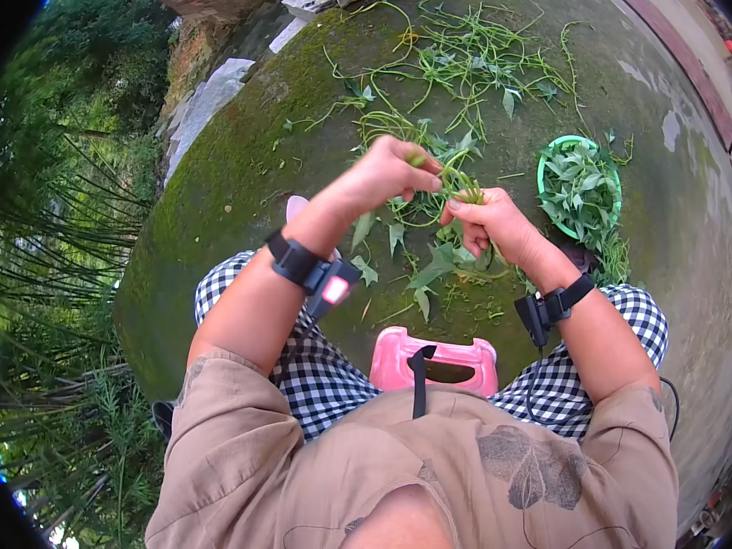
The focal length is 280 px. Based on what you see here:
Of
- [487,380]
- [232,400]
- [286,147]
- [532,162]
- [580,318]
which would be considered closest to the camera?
[232,400]

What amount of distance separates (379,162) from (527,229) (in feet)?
0.603

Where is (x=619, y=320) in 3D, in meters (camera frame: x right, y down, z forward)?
(0.279, 0.051, 0.215)

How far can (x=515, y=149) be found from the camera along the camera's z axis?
0.668m

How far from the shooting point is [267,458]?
180 millimetres

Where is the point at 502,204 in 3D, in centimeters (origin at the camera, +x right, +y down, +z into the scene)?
(15.9, -8.3, 29.7)

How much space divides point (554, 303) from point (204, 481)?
0.374 meters

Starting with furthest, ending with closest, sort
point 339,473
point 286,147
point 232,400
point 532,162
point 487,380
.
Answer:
point 286,147 → point 532,162 → point 487,380 → point 232,400 → point 339,473

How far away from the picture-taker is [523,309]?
32.8 centimetres

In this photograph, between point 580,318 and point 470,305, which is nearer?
point 580,318

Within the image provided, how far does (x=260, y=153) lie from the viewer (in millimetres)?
830

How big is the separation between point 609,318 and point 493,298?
52.1cm

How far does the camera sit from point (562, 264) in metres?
0.266

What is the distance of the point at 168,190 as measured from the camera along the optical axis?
963 millimetres

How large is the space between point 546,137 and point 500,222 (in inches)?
24.74

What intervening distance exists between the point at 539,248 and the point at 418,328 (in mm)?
543

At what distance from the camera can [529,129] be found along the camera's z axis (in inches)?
25.66

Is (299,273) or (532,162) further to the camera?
(532,162)

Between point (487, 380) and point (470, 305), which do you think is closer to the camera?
point (487, 380)

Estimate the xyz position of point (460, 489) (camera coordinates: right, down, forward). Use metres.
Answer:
(0.076, 0.181, 0.176)

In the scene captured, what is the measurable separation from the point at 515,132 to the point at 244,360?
0.848 metres

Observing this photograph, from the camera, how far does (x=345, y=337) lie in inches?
33.41

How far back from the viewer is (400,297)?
2.632 feet
